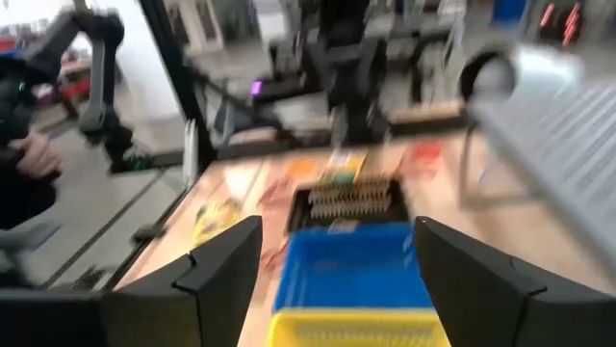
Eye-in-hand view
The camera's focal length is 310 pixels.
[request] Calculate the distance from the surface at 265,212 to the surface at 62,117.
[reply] Just about 163.4 inches.
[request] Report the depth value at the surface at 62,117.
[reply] Maybe 139.9 inches.
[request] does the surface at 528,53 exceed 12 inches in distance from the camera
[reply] yep
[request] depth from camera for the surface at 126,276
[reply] Somewhere near 17.9 inches.
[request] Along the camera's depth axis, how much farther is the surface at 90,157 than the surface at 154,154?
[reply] Just about 107.2 inches.
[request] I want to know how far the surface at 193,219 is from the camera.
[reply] About 21.9 inches from the camera.
